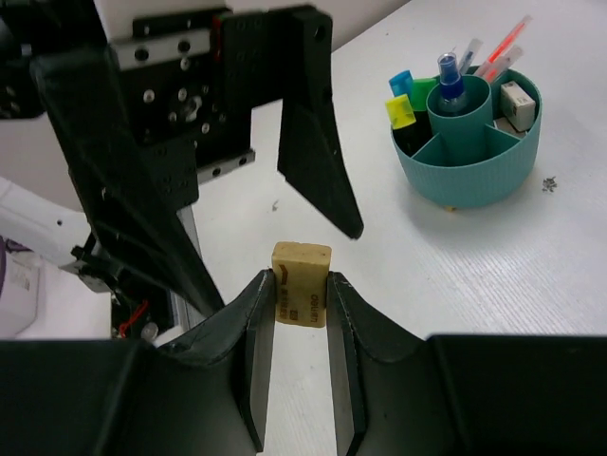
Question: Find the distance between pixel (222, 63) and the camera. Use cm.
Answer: 18.0cm

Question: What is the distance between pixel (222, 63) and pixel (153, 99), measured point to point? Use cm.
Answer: 3.7cm

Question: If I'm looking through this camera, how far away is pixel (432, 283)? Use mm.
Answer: 409mm

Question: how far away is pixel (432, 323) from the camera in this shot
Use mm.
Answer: 387mm

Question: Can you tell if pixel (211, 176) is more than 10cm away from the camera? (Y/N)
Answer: Y

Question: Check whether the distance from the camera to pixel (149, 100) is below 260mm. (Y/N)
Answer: Y

